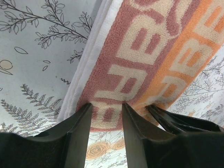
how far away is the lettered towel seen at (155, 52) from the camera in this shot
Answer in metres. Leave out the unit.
0.133

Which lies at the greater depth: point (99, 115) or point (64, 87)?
point (99, 115)

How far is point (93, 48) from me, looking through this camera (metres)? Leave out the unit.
0.110

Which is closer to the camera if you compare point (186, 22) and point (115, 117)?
point (186, 22)

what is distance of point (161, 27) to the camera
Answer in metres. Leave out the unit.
0.119

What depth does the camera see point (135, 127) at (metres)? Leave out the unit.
0.084

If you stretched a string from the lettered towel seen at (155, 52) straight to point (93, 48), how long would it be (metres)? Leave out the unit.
0.057

